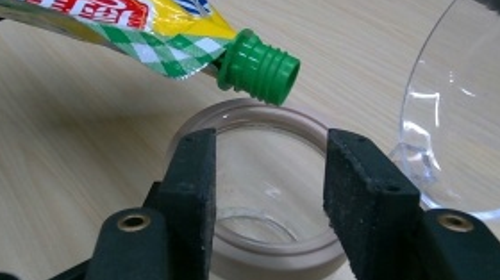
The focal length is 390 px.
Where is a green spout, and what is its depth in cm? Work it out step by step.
Position in the image: (259, 66)
Edges: (224, 52), (288, 91)
Size in the image = √((288 - 224)² + (91 - 52)²) = 75 px
Actual size ≈ 2.3 cm
Distance from the camera = focal length · actual size / size in the image = 390 · 2.3 / 75 = 12.0 cm
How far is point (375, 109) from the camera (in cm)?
31.8
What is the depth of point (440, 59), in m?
0.141
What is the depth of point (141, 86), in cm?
30.9
